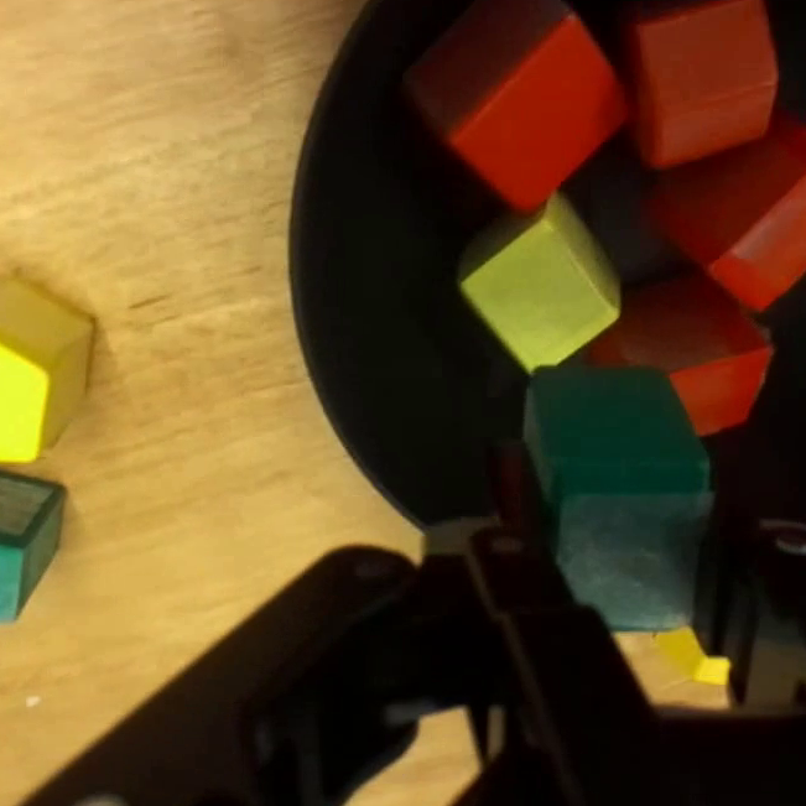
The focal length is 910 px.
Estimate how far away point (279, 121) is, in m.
0.237
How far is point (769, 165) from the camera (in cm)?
21.7
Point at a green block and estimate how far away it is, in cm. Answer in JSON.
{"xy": [620, 433], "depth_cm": 15.1}
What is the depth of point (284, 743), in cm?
9.4
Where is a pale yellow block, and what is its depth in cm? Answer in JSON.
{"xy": [542, 285], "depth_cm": 22.7}
